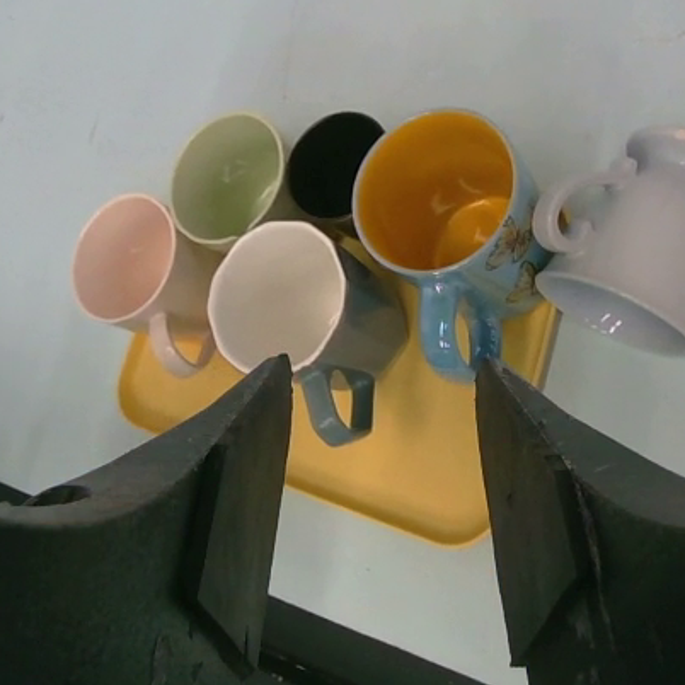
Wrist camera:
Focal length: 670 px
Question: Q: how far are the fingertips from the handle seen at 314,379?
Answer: 188 mm

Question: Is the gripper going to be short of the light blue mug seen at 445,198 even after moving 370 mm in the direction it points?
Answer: no

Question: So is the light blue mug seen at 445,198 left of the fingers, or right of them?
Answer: right

